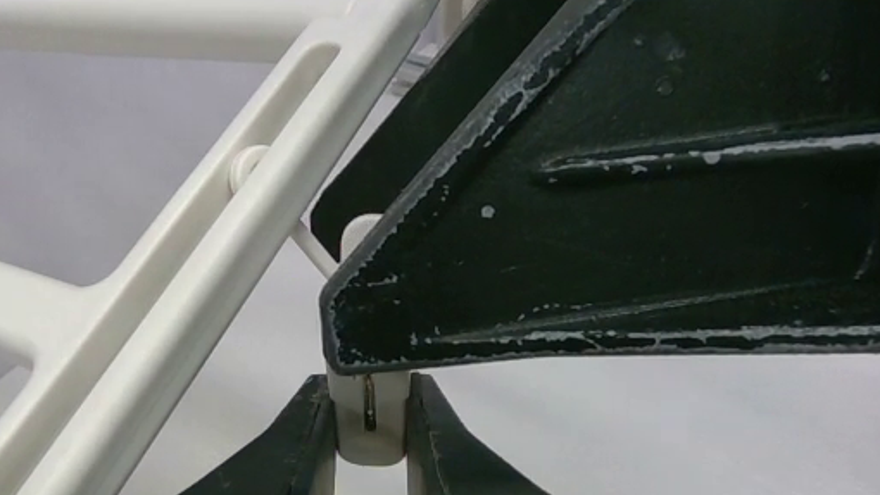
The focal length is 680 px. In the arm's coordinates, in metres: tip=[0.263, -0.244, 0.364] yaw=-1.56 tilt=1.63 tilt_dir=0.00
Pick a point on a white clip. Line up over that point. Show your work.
White clip: pixel (370, 401)
Spot straight below the gripper: (370, 392)
Gap right in the image ≈ 0.004 m
Gap up in the image ≈ -0.015 m
Image right, in the arm's axes = (cos(yaw), sin(yaw)) = (cos(-1.56), sin(-1.56)) = (0.011, -1.000)
Image up, in the arm's axes = (-sin(yaw), cos(yaw)) = (1.000, 0.011)
Move = gap right × image right + gap up × image up = 0.004 × (0.011, -1.000) + (-0.015) × (1.000, 0.011) = (-0.015, -0.004) m
Target = tip + move = (0.263, -0.244) + (-0.015, -0.004) = (0.248, -0.248) m
Length of the move = √((-0.015)² + (-0.004)²) = 0.016 m
Lined up to begin with (within 0.02 m)? 0.016 < 0.02, so yes
